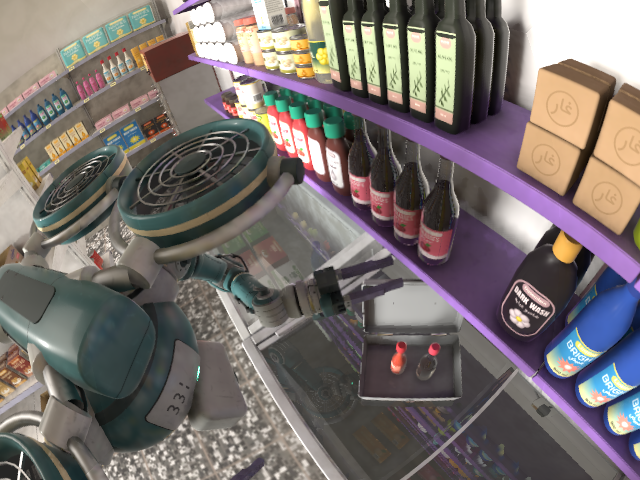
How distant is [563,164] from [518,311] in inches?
10.10

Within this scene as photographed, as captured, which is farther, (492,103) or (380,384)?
(380,384)

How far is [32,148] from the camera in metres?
2.236

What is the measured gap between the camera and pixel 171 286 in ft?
1.406

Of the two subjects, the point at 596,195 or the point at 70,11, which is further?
the point at 70,11

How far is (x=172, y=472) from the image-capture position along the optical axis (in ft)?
4.075

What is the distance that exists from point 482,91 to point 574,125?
159 mm

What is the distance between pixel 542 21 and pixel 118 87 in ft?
12.036

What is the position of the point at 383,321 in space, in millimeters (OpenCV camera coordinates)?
(164, 210, 757)

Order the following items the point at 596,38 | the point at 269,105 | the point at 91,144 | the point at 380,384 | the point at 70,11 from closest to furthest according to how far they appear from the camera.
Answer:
the point at 596,38 → the point at 380,384 → the point at 269,105 → the point at 70,11 → the point at 91,144

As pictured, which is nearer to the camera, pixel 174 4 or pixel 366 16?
pixel 366 16

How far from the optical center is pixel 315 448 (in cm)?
61.6

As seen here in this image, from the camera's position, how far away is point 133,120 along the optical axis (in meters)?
2.669

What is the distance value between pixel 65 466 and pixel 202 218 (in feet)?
0.964

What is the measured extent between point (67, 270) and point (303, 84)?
163.7 centimetres

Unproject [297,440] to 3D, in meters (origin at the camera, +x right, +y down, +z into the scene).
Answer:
(-0.116, 1.037, 1.342)

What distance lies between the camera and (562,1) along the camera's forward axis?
0.235 m

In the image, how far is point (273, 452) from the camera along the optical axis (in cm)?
130.9

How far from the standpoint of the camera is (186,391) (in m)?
0.350

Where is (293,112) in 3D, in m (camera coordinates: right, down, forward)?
(-0.068, -0.327, 0.735)

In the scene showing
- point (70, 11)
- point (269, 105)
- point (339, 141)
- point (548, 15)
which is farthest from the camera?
point (70, 11)

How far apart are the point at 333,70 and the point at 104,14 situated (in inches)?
133.29

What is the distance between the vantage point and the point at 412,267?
60.0cm
